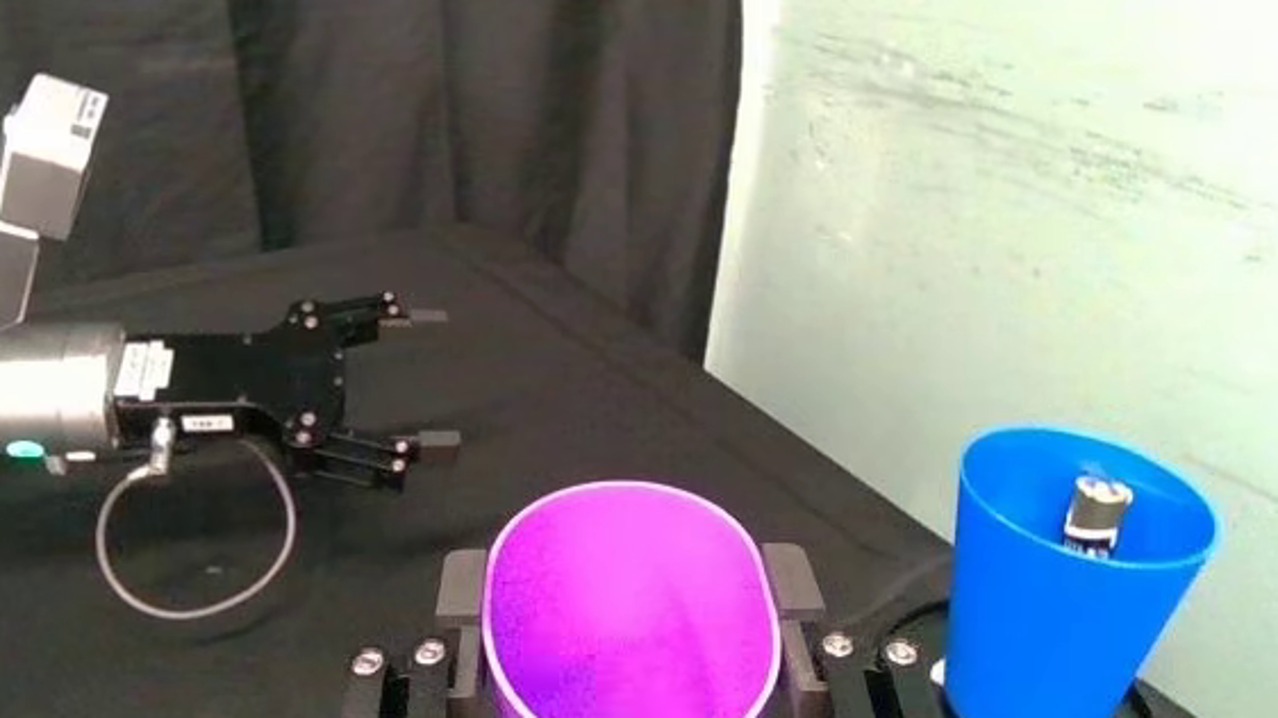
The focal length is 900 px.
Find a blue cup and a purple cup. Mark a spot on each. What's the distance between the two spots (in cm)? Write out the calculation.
Blue cup: at (1056, 625), depth ~ 23.1 cm
Purple cup: at (633, 637), depth ~ 17.3 cm
Gap in the image plane ~ 11.7 cm
Depth gap = 23.1 - 17.3 = 5.8 cm
Distance = sqrt(gap in the image plane**2 + depth gap**2) = sqrt(11.7**2 + 5.8**2) = 13.1 cm
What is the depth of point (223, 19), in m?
0.742
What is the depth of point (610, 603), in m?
0.172
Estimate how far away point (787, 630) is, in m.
0.146
